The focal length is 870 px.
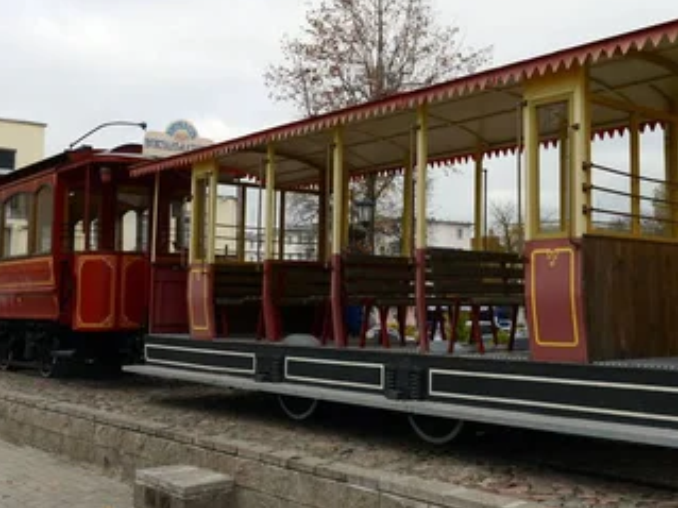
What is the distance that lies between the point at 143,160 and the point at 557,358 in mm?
7660

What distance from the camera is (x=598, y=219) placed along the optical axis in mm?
5753

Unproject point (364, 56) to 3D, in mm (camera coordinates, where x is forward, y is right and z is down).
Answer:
(20935, 624, -4775)

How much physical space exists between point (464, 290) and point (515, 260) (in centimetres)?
98

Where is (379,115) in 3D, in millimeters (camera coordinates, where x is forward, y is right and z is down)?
(7302, 343, -1163)

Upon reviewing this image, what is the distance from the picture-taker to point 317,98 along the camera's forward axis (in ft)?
69.6

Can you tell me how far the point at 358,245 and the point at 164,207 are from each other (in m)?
2.97

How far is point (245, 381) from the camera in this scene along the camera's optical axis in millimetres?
8502

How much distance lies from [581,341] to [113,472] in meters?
4.55

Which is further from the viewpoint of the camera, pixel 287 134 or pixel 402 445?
pixel 287 134

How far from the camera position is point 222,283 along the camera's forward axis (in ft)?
31.7

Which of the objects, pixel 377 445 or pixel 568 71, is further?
pixel 377 445

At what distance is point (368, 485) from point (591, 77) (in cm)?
351

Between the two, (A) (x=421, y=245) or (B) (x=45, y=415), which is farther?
(B) (x=45, y=415)

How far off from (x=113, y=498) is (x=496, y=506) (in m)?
3.87

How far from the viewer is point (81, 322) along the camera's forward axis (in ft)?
37.7

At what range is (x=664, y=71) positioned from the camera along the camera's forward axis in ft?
21.1

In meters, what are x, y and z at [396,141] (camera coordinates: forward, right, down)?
(9.23, 0.61, -1.20)

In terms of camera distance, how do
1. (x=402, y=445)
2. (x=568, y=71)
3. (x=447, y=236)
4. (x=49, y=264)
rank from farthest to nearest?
(x=447, y=236)
(x=49, y=264)
(x=402, y=445)
(x=568, y=71)

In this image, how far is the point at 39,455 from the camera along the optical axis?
30.1ft

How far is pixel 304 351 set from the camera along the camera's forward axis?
7.88m

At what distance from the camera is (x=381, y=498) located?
5.15 metres

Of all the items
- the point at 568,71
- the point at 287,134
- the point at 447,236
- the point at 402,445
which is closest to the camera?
the point at 568,71
